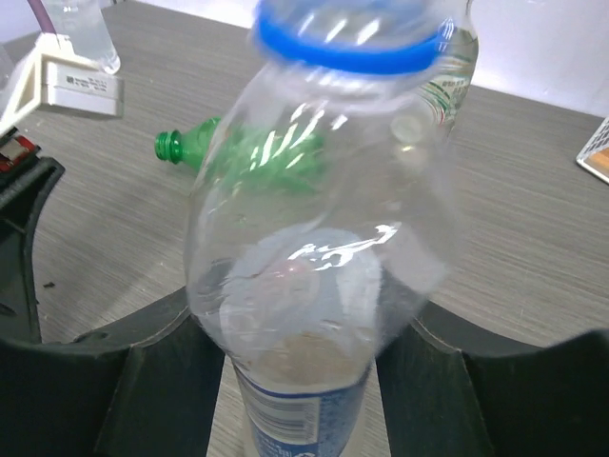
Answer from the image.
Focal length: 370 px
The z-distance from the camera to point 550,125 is 45.2 cm.
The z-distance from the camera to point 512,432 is 5.0 cm.
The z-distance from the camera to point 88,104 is 19.6 cm.
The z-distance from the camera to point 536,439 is 4.5 cm.
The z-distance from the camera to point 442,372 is 6.5 cm.
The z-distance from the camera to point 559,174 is 38.7 cm.
